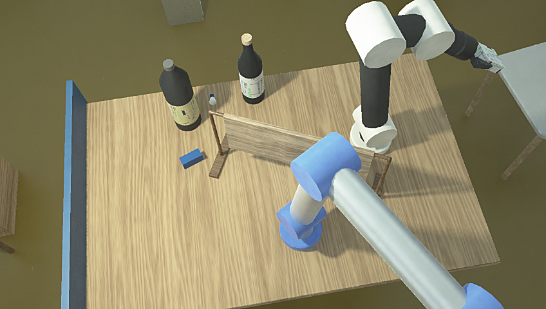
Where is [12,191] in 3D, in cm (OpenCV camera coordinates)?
(-127.9, 18.2, 251.4)

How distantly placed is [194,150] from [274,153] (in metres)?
0.29

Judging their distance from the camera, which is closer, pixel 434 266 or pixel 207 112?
pixel 434 266

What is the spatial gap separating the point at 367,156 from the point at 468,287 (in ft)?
1.61

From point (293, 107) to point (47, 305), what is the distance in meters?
1.50

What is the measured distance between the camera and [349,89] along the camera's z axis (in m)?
1.74

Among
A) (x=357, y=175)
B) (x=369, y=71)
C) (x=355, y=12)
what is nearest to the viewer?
(x=357, y=175)

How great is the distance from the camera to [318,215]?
1.37 m

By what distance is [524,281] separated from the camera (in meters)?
2.29

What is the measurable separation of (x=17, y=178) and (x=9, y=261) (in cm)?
42.3

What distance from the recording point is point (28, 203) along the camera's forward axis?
8.330ft

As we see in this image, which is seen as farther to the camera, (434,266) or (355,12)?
(355,12)

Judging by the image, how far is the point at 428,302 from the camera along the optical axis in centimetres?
89.7

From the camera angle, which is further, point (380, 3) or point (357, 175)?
point (380, 3)

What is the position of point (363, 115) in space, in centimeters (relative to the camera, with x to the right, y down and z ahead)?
(26.1, -11.2, 147.8)

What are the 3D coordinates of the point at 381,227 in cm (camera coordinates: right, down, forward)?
(19.6, 13.2, 92.6)

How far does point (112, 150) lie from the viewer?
5.467 ft

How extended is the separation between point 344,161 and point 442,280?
0.27 m

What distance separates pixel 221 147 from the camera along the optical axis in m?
1.64

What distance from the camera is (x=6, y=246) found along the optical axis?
236.2cm

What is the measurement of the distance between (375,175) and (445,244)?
0.939 feet

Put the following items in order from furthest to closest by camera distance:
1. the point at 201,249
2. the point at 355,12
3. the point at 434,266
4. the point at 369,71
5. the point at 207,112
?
1. the point at 207,112
2. the point at 201,249
3. the point at 369,71
4. the point at 355,12
5. the point at 434,266

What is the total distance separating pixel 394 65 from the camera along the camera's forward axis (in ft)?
5.83
